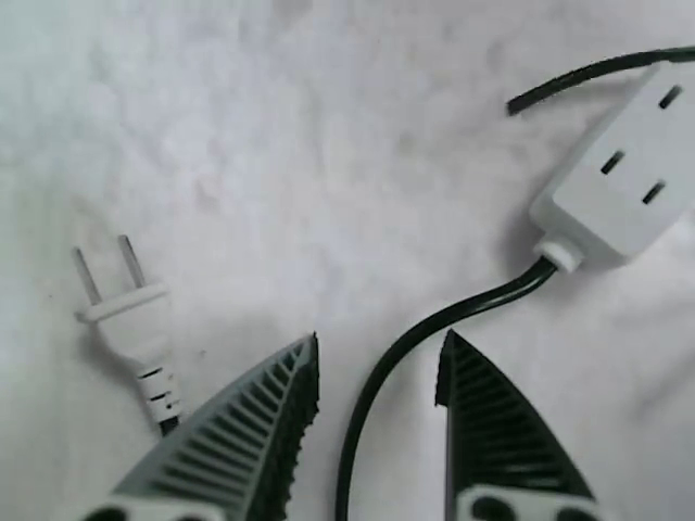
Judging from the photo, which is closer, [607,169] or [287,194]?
[607,169]

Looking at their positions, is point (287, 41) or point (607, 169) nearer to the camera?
point (607, 169)

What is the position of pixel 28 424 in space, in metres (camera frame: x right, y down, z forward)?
(-0.083, 0.046, 0.134)

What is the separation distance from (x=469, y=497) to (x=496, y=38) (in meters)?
0.11

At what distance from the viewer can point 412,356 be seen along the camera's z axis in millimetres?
127

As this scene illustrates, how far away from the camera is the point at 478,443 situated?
0.09m

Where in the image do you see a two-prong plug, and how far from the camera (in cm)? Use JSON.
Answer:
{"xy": [126, 310], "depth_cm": 12.3}

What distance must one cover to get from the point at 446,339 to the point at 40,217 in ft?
0.38

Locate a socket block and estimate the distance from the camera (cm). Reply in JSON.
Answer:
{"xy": [624, 178], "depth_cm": 10.9}

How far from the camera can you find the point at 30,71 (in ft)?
0.48

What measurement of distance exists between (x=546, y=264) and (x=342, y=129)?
6.3cm

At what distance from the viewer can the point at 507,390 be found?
0.330 ft

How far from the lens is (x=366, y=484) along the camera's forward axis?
0.410ft

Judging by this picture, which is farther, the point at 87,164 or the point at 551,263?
the point at 87,164

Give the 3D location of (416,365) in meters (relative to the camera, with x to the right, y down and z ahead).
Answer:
(0.020, 0.028, 0.127)

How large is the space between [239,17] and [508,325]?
113 millimetres

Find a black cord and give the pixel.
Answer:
(433,326)

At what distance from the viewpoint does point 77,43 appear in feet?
0.48

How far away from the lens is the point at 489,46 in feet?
0.44

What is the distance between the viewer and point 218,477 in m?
0.08
